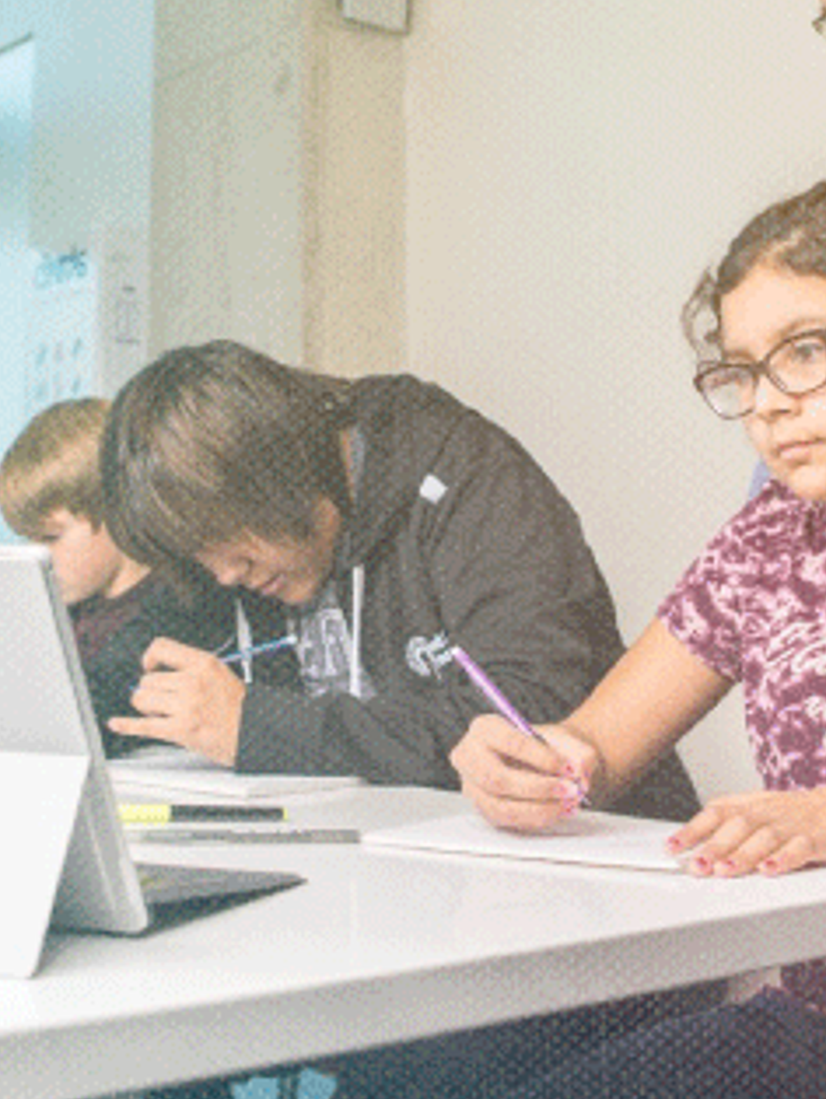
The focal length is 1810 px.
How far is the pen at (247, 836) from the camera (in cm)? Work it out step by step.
Edge pixels: (134, 834), (361, 834)
True size parallel to the image plane ≈ 14.5 cm
Size in pixels = 361 − 134 = 227 px
Distance from the camera = focal length × true size ÷ size in pixels = 1810 × 14.5 ÷ 227 = 115.6 cm
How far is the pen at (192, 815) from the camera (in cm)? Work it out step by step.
Edge pixels: (119, 814), (285, 814)
True size parallel to the image plane ≈ 11.4 cm
Size in pixels = 285 − 119 = 166 px
Distance from the camera = focal length × true size ÷ size in pixels = 1810 × 11.4 ÷ 166 = 124.3 cm
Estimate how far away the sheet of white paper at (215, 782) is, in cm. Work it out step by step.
Edge pixels: (106, 763), (352, 790)
True size parallel to the image plane ≈ 20.2 cm
Size in pixels = √((352 − 106)² + (790 − 763)²) = 247 px
Distance from the camera = focal length × true size ÷ size in pixels = 1810 × 20.2 ÷ 247 = 148.0 cm
